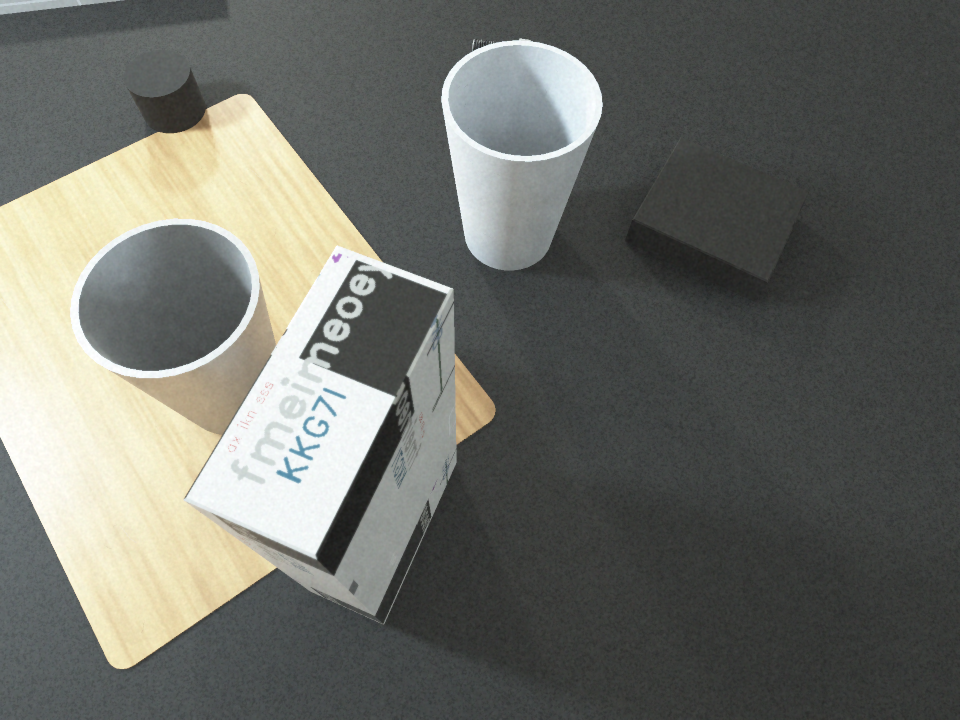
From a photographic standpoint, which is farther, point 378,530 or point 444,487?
point 444,487

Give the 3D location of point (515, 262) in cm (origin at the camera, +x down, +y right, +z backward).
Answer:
(-5.5, 2.0, -40.3)

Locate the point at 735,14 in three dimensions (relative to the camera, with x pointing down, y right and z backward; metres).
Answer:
(-0.243, 0.180, -0.507)

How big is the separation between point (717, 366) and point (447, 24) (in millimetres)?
299

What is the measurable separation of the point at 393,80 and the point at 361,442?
35.2cm

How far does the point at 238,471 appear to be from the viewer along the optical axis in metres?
0.183

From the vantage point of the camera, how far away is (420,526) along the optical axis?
0.322m

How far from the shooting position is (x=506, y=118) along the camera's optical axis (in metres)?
0.378

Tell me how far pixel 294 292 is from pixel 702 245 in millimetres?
227

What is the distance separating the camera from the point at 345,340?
0.654 ft

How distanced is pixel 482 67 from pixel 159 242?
0.170 m

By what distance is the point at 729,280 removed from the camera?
0.402m

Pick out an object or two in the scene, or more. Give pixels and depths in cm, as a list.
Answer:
- cup (177, 317): 34.7 cm
- box (344, 436): 18.7 cm

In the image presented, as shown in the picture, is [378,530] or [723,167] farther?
[723,167]

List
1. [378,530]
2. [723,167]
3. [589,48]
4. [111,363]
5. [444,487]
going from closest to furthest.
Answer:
[378,530] → [111,363] → [444,487] → [723,167] → [589,48]

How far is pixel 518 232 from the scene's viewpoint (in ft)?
1.215

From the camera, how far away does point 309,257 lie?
411mm

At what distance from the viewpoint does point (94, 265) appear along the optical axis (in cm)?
29.3
